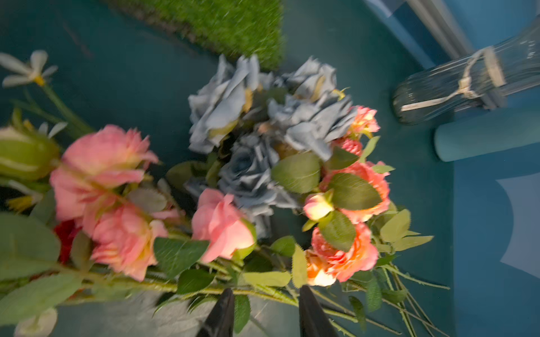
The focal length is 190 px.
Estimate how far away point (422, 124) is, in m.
0.490
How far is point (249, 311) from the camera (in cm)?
21.0
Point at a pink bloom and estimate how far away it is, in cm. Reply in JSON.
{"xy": [218, 226], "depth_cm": 14.8}
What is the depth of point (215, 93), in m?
0.163
